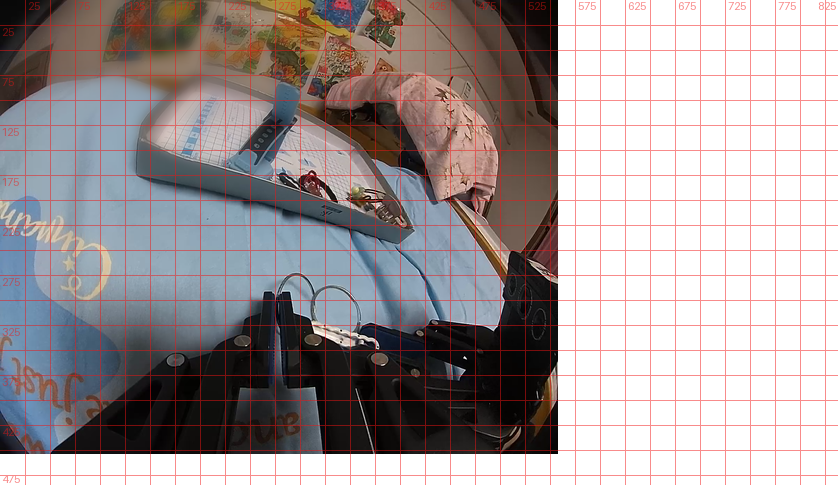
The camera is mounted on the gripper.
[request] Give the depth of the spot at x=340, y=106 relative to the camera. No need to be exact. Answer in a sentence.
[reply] The distance between the lens and the spot at x=340, y=106 is 30 inches.
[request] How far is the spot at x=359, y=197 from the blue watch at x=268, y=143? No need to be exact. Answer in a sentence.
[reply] Taking depth into account, the spot at x=359, y=197 and the blue watch at x=268, y=143 are 6 inches apart.
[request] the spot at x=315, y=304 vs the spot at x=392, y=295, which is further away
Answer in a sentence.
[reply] Between the spot at x=315, y=304 and the spot at x=392, y=295, the one lying at greater depth is the spot at x=392, y=295.
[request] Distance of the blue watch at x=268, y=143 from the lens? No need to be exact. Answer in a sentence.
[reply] Measured from the camera, the blue watch at x=268, y=143 is 6 inches away.
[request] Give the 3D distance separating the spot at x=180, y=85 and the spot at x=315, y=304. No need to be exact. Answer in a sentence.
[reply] As the crow flies, the spot at x=180, y=85 to the spot at x=315, y=304 is 12 inches.
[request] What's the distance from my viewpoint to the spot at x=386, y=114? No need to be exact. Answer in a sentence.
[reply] The camera is separated from the spot at x=386, y=114 by 22 inches.
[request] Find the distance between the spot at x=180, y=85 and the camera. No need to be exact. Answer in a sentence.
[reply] The z-distance from the camera to the spot at x=180, y=85 is 8 inches.
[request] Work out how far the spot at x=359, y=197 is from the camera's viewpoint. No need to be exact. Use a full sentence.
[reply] The distance from the camera to the spot at x=359, y=197 comes out to 11 inches.
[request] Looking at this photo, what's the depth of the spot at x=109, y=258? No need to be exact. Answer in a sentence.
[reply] The distance from the camera to the spot at x=109, y=258 is 4 inches.
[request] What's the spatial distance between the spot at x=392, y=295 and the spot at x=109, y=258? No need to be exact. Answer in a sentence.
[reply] The 3D distance between the spot at x=392, y=295 and the spot at x=109, y=258 comes to 9 inches.
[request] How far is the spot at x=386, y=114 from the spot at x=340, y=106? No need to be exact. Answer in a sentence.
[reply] The real-world distance between the spot at x=386, y=114 and the spot at x=340, y=106 is approximately 11 inches.
